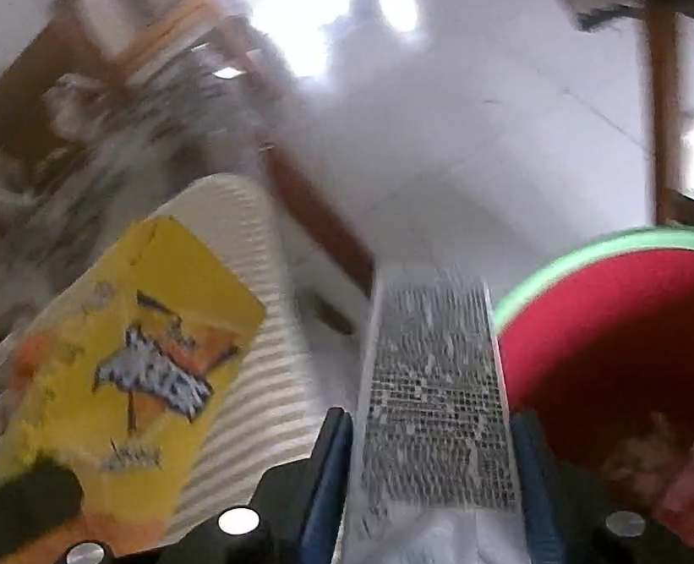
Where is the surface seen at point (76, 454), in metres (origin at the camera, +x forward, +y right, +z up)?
(0.131, -0.080, -0.048)

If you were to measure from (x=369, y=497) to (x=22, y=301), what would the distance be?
62.0 cm

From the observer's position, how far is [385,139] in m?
1.575

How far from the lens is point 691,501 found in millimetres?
318

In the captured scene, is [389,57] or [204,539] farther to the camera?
[389,57]

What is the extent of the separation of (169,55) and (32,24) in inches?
42.42

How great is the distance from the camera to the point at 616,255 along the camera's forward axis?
29.7 cm

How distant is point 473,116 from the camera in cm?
143.6

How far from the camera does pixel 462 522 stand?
89 mm

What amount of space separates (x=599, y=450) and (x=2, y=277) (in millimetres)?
804

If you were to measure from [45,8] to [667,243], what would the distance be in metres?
3.299

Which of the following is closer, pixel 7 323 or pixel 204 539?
pixel 204 539

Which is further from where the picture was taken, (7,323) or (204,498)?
(7,323)

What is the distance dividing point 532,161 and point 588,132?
17.3 centimetres

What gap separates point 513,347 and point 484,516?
0.251 metres

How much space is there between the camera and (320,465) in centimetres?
9.4

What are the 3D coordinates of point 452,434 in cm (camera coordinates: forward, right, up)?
(10.3, 2.1, -3.2)

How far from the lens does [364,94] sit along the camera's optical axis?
1791 millimetres

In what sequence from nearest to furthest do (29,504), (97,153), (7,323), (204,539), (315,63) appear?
1. (204,539)
2. (29,504)
3. (7,323)
4. (97,153)
5. (315,63)

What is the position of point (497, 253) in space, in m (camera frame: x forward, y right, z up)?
(1.137, 0.338, 0.066)

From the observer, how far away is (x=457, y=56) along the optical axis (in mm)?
1652

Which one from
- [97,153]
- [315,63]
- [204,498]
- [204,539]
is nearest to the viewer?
[204,539]

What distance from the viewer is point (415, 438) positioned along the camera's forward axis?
0.104m
